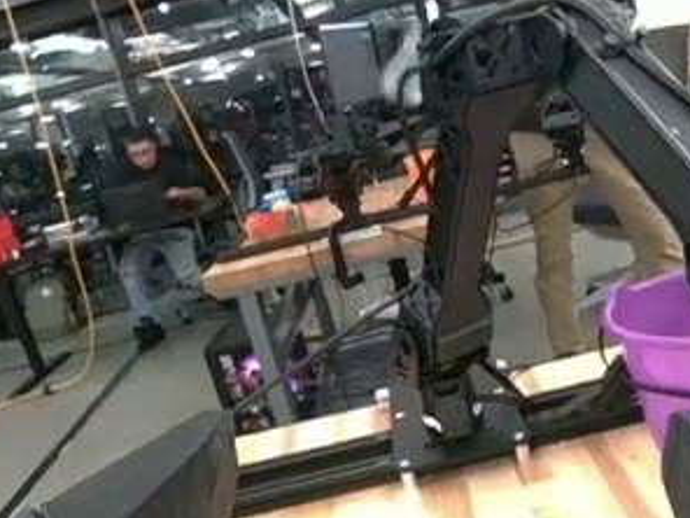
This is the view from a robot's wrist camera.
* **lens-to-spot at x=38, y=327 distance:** 16.1 ft.
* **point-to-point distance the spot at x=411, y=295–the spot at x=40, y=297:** 15.2 ft.
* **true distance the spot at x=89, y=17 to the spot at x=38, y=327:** 6.3 ft.
